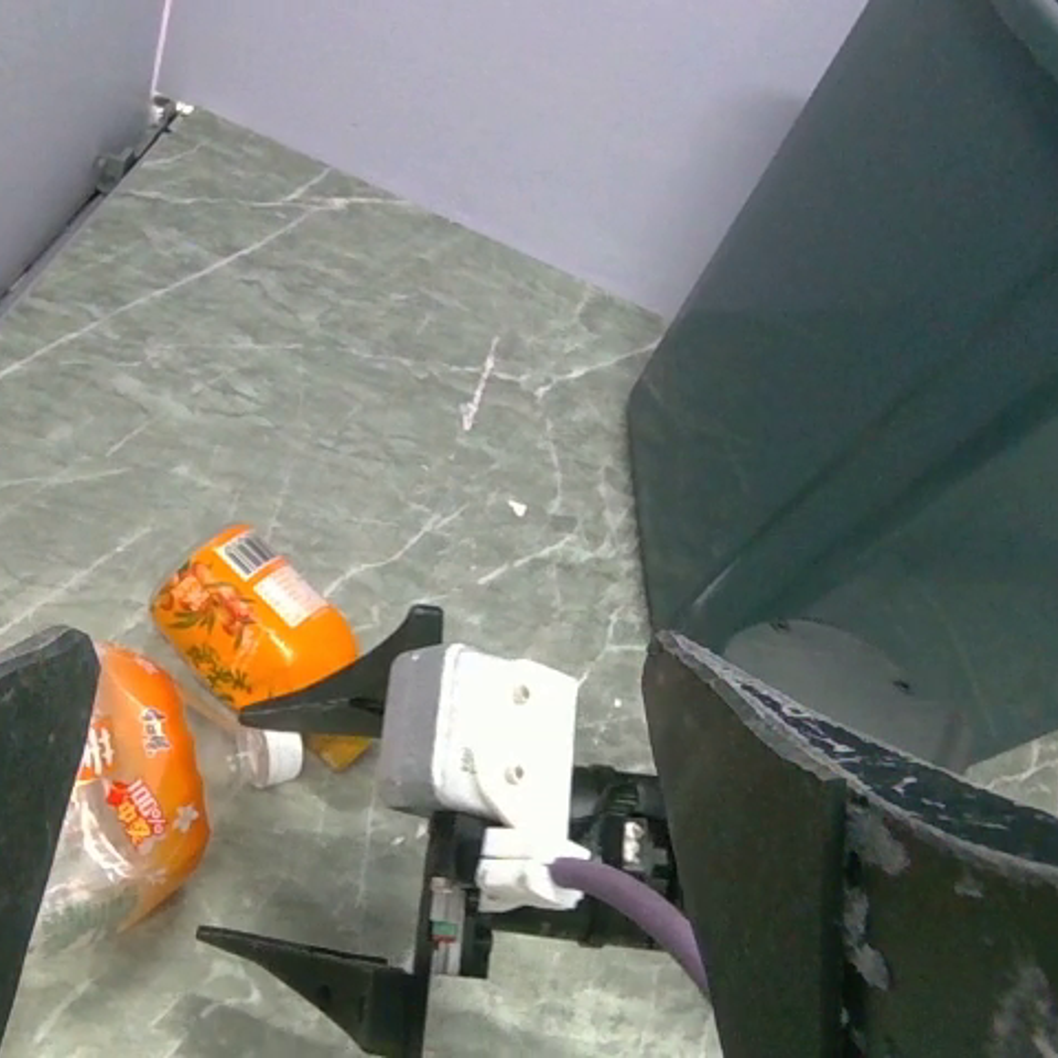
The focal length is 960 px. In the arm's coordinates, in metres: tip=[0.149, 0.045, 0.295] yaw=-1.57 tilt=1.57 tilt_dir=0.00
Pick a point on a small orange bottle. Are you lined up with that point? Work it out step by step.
Small orange bottle: pixel (261, 638)
Going straight down, the gripper lands at: (128, 1024)
Error right in the image ≈ 0.022 m
Error up in the image ≈ 0.146 m
Image right, in the arm's axes = (cos(yaw), sin(yaw)) = (cos(-1.57), sin(-1.57)) = (0.001, -1.000)
Image up, in the arm's axes = (-sin(yaw), cos(yaw)) = (1.000, 0.001)
Move = error right × image right + error up × image up = 0.022 × (0.001, -1.000) + 0.146 × (1.000, 0.001) = (0.146, -0.022) m
New position = tip + move = (0.149, 0.045) + (0.146, -0.022) = (0.295, 0.023) m
Distance to move = √(0.146² + (-0.022)²) = 0.148 m
Lined up (within 0.02 m)? 0.148 ≥ 0.02, so no
